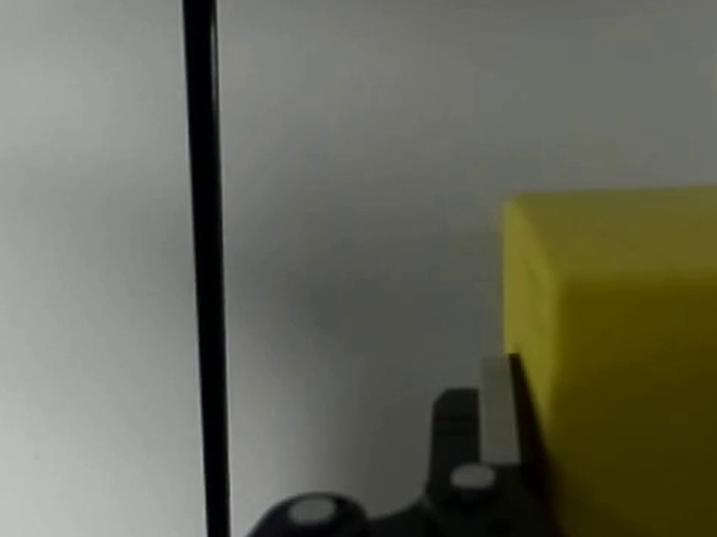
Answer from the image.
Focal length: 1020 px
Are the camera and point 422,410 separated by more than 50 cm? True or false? false
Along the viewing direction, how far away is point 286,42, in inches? approx. 8.7 in
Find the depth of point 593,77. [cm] approx. 21.9 cm
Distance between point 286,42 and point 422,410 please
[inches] approx. 3.8 in
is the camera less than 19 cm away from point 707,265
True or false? true
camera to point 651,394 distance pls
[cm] approx. 13.4 cm
